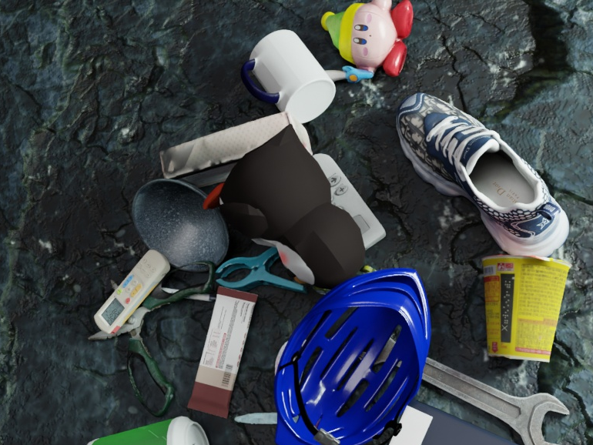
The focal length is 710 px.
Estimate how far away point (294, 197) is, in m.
0.763
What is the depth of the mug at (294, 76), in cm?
93.8
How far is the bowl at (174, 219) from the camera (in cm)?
92.3
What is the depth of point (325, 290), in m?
0.865
